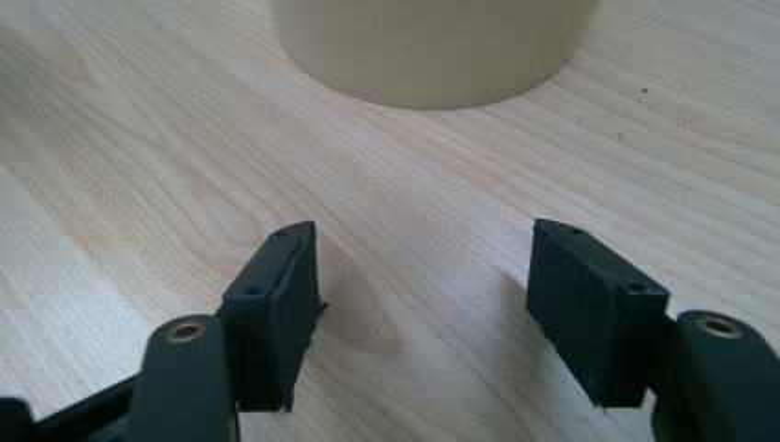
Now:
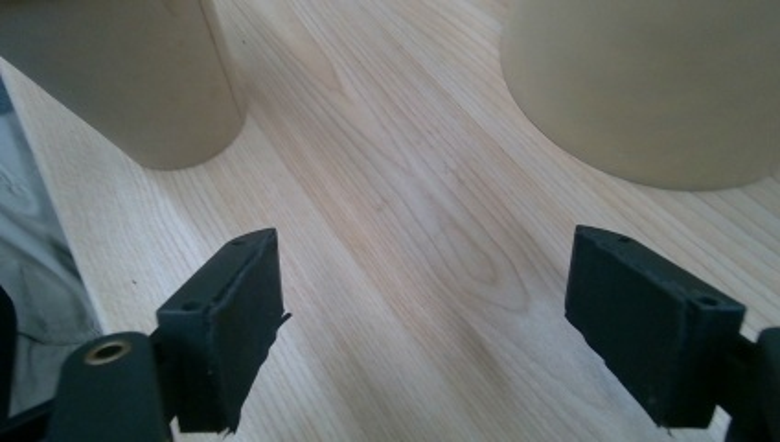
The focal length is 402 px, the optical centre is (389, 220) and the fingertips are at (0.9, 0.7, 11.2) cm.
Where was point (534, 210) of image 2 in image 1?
[307, 158]
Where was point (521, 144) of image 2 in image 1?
[293, 95]
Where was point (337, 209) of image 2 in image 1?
[70, 202]
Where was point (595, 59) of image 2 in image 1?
out of view
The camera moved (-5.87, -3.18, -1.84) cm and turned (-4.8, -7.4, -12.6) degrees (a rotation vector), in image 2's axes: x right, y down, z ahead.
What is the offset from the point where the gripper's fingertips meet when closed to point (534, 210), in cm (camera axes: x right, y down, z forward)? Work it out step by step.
Match in image 1: (307, 158)
Lens distortion: small
With the camera's turn undone = (307, 158) rotated by (4.8, 7.4, 12.6) degrees = (378, 114)
Parallax in x = 378 - 534 = -156 px
Pixels from centre = 378 - 389 = -11 px
Depth = (focal length * move right - pixels from centre * move ahead) / parallax = (402 * (-5.87) - (-11) * (-1.84)) / (-156) = (-2359.74 - 20.24) / (-156) = -2379.98 / (-156) = 15.3 cm
Right of the camera = (x - centre x) * depth / focal length = (534 - 389) * 15.3 / 402 = 5.5 cm
Down from the camera = (y - centre y) * depth / focal length = (210 - 220) * 15.3 / 402 = -0.4 cm
From the fingertips = (right, down, depth) - fingertips = (5.5, -0.4, 15.3) - (0.9, 0.7, 11.2) = (4.6, -1.1, 4.1) cm
Between the fingers? no
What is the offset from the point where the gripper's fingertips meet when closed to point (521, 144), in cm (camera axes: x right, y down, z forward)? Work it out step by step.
Match in image 1: (293, 95)
Lens distortion: small
With the camera's turn undone = (293, 95) rotated by (4.8, 7.4, 12.6) degrees = (377, 47)
Parallax in x = 377 - 521 = -144 px
Pixels from centre = 377 - 389 = -12 px
Depth = (focal length * move right - pixels from centre * move ahead) / parallax = (402 * (-5.87) - (-12) * (-1.84)) / (-144) = (-2359.74 - 22.08) / (-144) = -2381.82 / (-144) = 16.5 cm
Right of the camera = (x - centre x) * depth / focal length = (521 - 389) * 16.5 / 402 = 5.4 cm
Down from the camera = (y - centre y) * depth / focal length = (144 - 220) * 16.5 / 402 = -3.1 cm
From the fingertips = (right, down, depth) - fingertips = (5.4, -3.1, 16.5) - (0.9, 0.7, 11.2) = (4.5, -3.8, 5.3) cm
Between the fingers? no
